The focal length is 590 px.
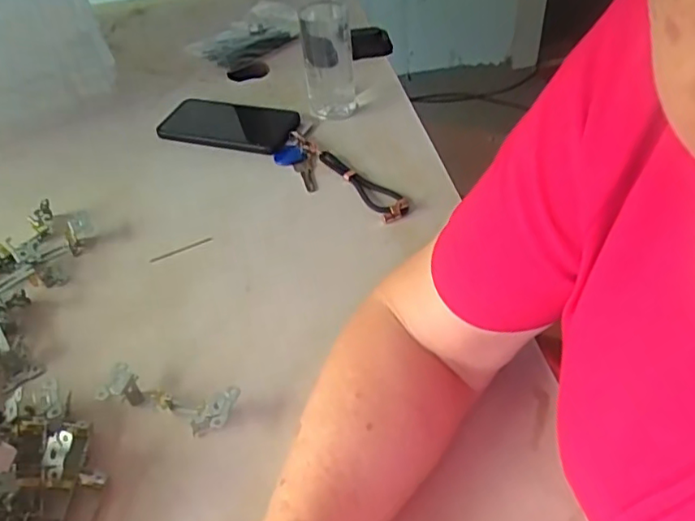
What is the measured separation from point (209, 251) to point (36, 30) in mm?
328

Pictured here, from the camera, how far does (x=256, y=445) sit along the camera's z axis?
42.3 cm

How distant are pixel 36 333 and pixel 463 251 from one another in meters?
0.385

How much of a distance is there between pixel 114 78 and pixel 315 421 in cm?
55.7

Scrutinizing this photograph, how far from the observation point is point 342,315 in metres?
0.506

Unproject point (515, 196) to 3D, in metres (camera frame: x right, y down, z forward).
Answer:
(0.090, -0.034, 0.313)

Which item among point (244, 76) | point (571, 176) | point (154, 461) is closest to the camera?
point (571, 176)

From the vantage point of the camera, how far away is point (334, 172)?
642 mm

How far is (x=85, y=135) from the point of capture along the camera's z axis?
739mm

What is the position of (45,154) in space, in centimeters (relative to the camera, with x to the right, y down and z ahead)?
(-38.4, -13.5, 74.8)

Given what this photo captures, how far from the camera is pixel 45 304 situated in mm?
538

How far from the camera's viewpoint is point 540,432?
0.412 m

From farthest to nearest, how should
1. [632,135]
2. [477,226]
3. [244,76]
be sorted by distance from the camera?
[244,76]
[477,226]
[632,135]

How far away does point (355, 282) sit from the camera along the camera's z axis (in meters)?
0.526

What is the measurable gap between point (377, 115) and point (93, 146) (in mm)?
351

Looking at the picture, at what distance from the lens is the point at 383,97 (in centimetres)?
75.0

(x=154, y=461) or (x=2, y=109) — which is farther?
(x=2, y=109)

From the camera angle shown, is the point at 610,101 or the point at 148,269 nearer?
the point at 610,101

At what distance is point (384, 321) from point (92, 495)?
0.760 feet

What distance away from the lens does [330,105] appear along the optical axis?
0.721 m

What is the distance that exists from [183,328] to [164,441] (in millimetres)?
99

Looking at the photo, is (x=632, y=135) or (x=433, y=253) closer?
(x=632, y=135)

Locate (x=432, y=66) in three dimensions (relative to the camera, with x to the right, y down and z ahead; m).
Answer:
(0.317, -0.726, 2.192)
